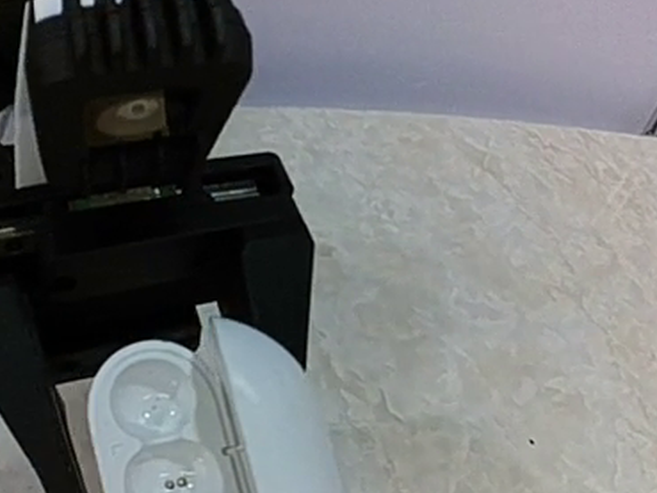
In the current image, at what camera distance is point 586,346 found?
1.473 feet

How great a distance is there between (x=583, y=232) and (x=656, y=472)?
23.4 cm

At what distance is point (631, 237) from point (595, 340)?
0.479ft

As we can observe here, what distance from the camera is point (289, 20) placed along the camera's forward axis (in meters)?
0.56

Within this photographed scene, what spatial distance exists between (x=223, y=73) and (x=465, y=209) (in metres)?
0.45

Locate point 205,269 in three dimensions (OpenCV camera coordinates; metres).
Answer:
(-0.034, 0.006, 0.167)

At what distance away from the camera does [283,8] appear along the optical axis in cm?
55.4

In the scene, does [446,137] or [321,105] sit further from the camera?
[321,105]

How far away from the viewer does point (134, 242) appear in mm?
147

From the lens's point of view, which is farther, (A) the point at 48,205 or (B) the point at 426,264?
(B) the point at 426,264

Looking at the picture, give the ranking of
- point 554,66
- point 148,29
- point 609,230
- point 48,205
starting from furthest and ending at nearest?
point 554,66, point 609,230, point 48,205, point 148,29

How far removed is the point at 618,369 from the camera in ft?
1.44

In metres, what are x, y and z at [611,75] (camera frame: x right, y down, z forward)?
(0.340, -0.212, 0.664)

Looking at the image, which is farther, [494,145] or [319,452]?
[494,145]

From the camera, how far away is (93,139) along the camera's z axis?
10.4 centimetres

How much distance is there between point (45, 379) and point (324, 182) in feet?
1.33

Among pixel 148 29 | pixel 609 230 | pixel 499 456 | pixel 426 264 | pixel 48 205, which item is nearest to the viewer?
pixel 148 29

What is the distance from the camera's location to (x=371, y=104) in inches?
26.10

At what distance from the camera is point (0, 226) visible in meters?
0.14

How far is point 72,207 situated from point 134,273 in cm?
2.4

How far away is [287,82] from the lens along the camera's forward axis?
2.046 feet

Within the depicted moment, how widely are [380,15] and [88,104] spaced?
1.745ft

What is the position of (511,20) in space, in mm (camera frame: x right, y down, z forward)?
(191, -241, 594)
